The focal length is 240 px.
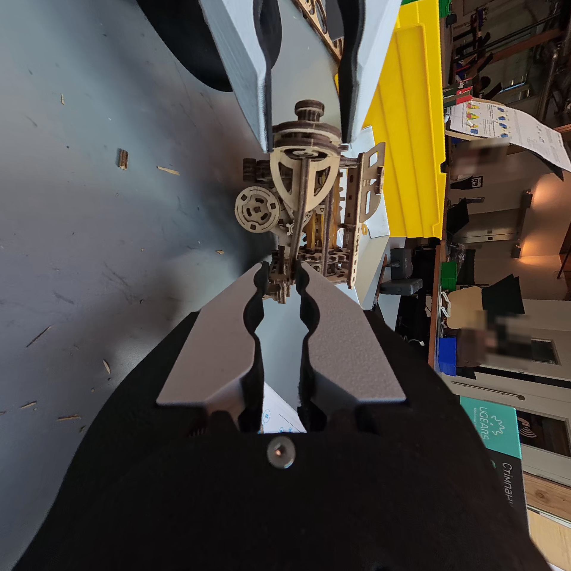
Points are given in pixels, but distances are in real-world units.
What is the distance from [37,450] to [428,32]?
618mm

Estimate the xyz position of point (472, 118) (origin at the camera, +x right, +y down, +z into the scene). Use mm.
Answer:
(679, -606, 869)

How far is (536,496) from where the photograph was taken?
1.650m

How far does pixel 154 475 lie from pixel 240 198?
12.3cm

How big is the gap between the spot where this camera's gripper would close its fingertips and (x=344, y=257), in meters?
0.041

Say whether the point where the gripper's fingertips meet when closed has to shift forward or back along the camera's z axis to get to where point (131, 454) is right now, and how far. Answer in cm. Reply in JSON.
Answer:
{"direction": "back", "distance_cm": 10.0}

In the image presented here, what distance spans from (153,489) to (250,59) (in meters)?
0.122

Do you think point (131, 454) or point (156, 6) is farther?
point (156, 6)

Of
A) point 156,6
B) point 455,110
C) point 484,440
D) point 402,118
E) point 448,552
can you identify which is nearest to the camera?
point 448,552

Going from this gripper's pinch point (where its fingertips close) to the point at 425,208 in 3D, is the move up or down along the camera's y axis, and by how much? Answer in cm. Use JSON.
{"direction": "up", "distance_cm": 10.8}

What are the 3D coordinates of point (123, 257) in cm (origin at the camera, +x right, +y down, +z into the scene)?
(-8.1, -1.4, 11.9)

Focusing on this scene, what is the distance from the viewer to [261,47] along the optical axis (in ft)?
0.269

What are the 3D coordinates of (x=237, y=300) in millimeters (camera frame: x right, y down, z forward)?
(-20, 6, 101)

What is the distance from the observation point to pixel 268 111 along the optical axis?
9.3 cm

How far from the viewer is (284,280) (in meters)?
0.145

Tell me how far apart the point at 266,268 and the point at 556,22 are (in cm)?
736.3

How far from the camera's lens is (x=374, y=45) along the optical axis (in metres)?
0.085

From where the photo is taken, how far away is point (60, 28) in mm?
100

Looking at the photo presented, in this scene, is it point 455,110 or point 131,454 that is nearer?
point 131,454

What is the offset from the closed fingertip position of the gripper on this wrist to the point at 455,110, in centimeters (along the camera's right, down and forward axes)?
(63.7, -63.9, 74.1)

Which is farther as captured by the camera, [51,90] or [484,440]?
[484,440]

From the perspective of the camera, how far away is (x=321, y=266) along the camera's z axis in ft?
0.495

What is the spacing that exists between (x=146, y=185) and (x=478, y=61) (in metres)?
6.417

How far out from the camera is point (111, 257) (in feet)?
0.378

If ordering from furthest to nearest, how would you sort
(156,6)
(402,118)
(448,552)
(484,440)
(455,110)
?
1. (455,110)
2. (402,118)
3. (484,440)
4. (156,6)
5. (448,552)

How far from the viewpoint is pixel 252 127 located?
0.098 m

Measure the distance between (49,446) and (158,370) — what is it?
0.075m
